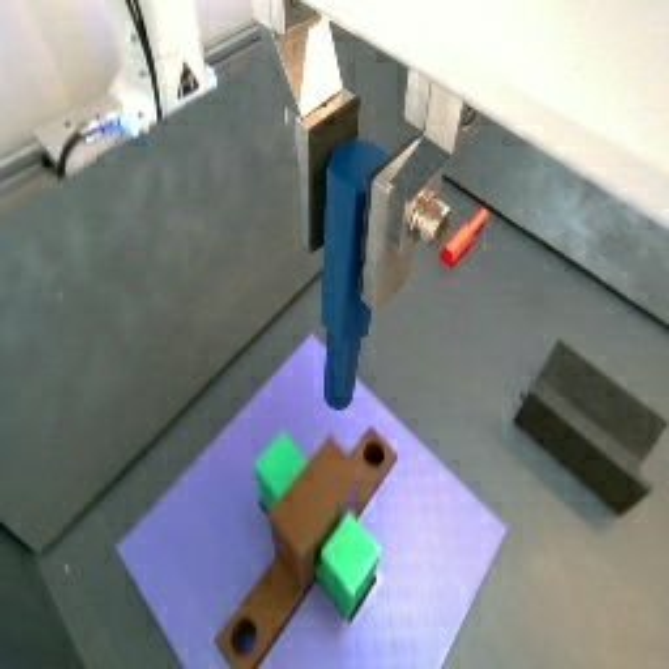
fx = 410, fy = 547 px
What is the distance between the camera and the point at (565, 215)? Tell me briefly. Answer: I'd say 574mm.
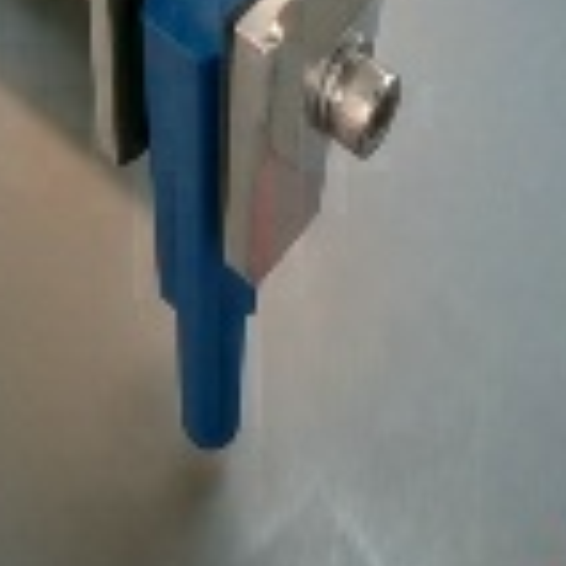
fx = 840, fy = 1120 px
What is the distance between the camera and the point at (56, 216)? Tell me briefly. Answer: I'd say 246mm.
